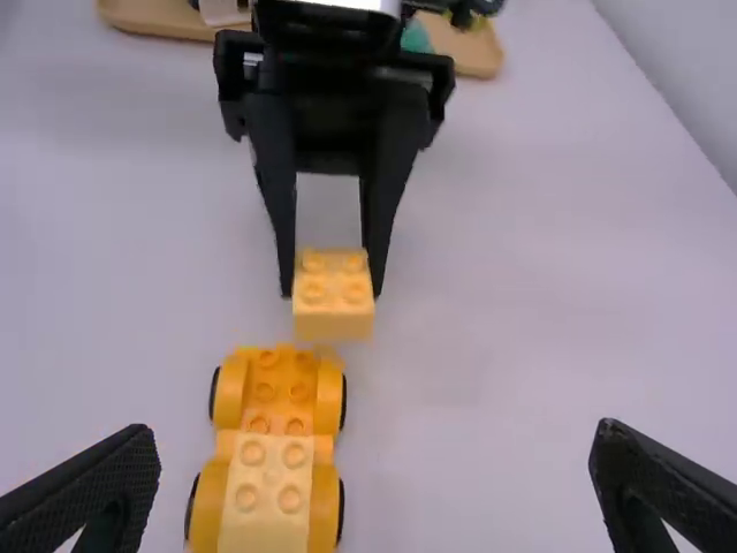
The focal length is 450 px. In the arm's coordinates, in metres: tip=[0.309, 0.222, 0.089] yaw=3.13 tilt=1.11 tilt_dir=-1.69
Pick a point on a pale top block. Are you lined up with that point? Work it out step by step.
Pale top block: at (268, 489)
Going straight down, the gripper lands at: (324, 523)
Gap right in the picture: about -0.022 m
Gap up in the picture: about 0.010 m
Picture right, in the arm's axes = (cos(yaw), sin(yaw)) = (cos(3.13), sin(3.13)) = (-1.000, 0.012)
Picture up, in the arm's axes = (-sin(yaw), cos(yaw)) = (-0.012, -1.000)
Move = gap right * picture right + gap up * picture up = -0.022 * (-1.000, 0.012) + 0.010 * (-0.012, -1.000) = (0.022, -0.010) m
Target = tip + move = (0.309, 0.222) + (0.022, -0.010) = (0.331, 0.212) m
Distance to move = sqrt(0.022^2 + (-0.010)^2) = 0.024 m
Lined up (within 0.02 m)? 0.024 >= 0.02, so no
